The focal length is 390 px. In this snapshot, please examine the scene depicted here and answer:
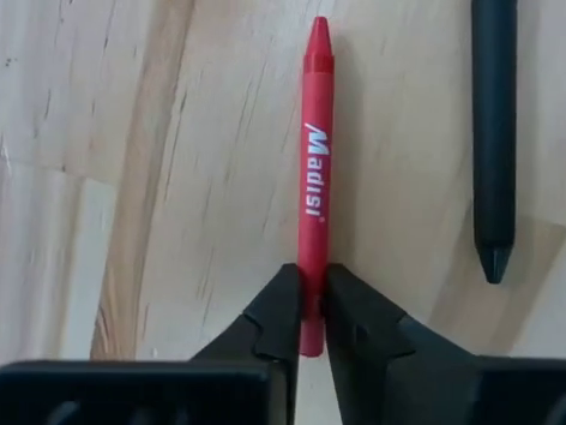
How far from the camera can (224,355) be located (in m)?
0.060

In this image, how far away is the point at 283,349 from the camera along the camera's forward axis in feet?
0.201

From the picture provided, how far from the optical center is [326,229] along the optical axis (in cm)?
8.9

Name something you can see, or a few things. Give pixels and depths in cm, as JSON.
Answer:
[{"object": "red crayon", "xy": [313, 155], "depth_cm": 8.5}, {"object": "black pen", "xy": [493, 131], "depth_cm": 8.5}]

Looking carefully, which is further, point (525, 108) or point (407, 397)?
point (525, 108)

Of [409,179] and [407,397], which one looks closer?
[407,397]

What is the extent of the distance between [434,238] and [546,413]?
61mm

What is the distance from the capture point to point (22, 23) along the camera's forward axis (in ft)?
0.281

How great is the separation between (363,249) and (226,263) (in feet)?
0.112

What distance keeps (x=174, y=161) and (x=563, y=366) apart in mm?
81

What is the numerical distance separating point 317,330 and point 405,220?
3.4cm

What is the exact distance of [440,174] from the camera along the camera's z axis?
9.2 cm

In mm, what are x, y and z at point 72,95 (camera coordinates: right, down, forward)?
(-48, -27, 89)

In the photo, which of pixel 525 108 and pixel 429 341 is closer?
pixel 429 341

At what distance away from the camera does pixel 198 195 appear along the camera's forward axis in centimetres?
9.3

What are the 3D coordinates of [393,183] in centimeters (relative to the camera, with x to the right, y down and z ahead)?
(2.6, -0.7, 9.1)

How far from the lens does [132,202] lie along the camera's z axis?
0.094m

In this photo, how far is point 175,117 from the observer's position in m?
0.090
